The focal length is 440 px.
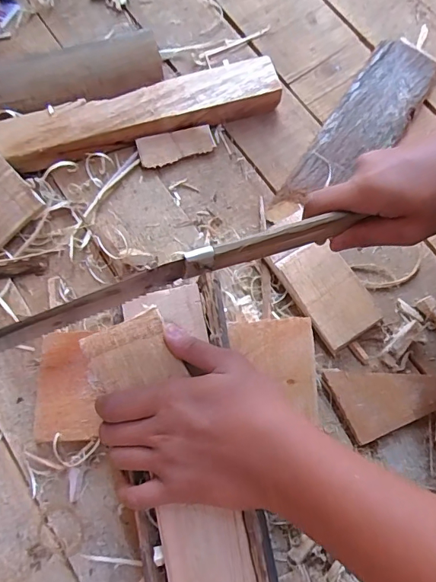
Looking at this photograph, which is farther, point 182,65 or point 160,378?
point 182,65

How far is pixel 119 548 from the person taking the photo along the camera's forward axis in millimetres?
348

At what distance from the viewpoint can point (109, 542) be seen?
35.0 centimetres

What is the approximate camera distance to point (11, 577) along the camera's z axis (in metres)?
0.342

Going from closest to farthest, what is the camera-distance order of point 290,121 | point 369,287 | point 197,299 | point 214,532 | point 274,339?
point 214,532, point 197,299, point 274,339, point 369,287, point 290,121

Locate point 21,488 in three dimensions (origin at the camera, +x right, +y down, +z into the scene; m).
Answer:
(-0.165, 0.167, 0.367)

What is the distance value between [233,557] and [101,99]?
1.441 ft

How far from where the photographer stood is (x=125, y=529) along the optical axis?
353 mm

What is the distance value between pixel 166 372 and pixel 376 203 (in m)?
0.186

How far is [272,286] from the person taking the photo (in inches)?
16.42

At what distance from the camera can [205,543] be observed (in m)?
0.281

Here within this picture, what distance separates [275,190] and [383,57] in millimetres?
198

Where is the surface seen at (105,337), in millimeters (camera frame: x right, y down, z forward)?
(-81, 35, 323)

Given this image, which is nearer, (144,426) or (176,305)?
(144,426)

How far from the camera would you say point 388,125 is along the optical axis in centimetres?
46.6

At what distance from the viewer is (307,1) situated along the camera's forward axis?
1.794ft

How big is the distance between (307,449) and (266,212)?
266mm

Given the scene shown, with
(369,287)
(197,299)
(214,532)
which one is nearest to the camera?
(214,532)

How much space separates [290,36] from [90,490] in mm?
528

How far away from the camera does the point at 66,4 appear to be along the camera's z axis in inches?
22.48

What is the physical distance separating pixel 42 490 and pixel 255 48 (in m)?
0.516

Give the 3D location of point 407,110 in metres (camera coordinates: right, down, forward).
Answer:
(0.203, -0.191, 0.472)

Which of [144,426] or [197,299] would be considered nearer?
[144,426]
